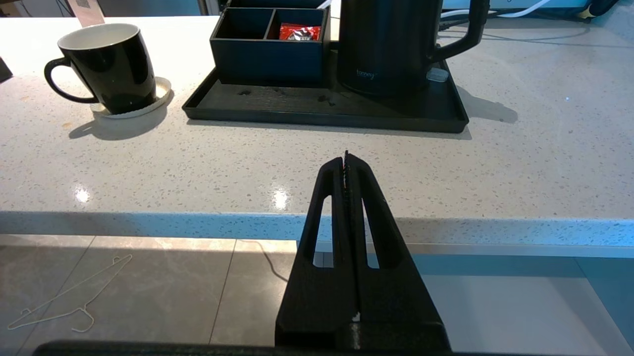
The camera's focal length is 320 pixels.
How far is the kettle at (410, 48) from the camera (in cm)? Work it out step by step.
Actual size: about 16.6 cm
Edge pixels: (339, 48), (470, 48)
Size in pixels = 470 - 339 = 131 px
Depth = focal length * actual size / size in pixels = 320 * 16.6 / 131 = 40.5 cm
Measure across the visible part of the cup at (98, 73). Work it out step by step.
Actual size: about 11.0 cm
Edge pixels: (88, 27), (107, 109)
Size in pixels = sqrt((107 - 88)^2 + (109 - 27)^2) = 84 px
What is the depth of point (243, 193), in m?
0.311
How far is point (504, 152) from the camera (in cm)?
33.7
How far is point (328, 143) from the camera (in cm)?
36.4
